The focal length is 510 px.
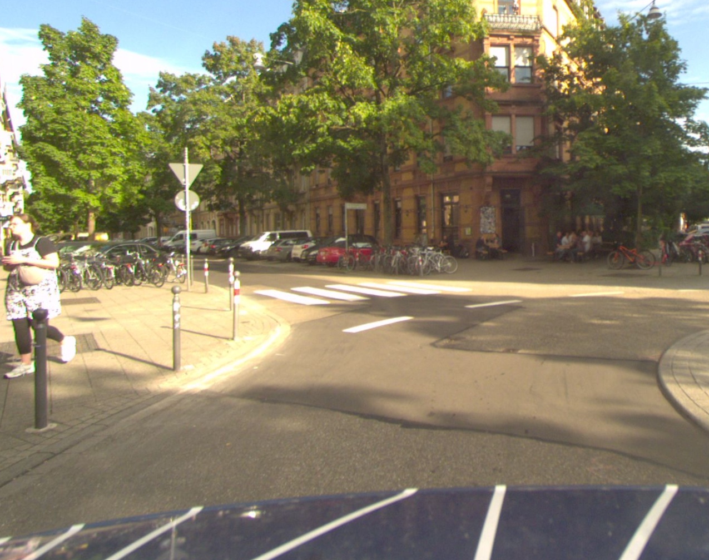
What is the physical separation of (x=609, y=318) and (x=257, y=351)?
226 inches

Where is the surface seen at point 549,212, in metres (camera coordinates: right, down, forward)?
(10.37, -3.51, 25.33)

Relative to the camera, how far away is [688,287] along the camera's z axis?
11.9 m

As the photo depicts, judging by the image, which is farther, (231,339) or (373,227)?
(373,227)

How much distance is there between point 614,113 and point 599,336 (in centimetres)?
1439

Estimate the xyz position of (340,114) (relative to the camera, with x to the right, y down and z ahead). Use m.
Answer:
(-0.41, -7.01, 22.07)

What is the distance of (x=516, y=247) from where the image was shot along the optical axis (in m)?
31.2

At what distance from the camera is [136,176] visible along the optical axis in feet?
99.1

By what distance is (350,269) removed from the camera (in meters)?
23.1

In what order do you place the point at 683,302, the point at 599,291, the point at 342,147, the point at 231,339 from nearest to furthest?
the point at 231,339 → the point at 683,302 → the point at 599,291 → the point at 342,147

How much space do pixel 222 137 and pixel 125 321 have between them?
29.3m

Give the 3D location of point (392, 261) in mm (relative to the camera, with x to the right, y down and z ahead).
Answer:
(1686, -739, 20605)

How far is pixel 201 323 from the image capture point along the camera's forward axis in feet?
34.2

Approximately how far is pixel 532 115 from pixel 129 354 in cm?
2168

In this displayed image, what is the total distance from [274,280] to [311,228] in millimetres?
25743

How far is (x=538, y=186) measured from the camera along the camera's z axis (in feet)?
79.7

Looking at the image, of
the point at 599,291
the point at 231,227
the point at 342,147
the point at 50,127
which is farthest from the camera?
the point at 231,227

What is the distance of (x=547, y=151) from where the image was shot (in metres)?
21.5

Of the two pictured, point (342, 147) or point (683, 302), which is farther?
point (342, 147)

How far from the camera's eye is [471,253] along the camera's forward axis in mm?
26237

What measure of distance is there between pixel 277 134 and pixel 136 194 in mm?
9950

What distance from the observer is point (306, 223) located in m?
47.5

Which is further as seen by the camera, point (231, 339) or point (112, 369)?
point (231, 339)
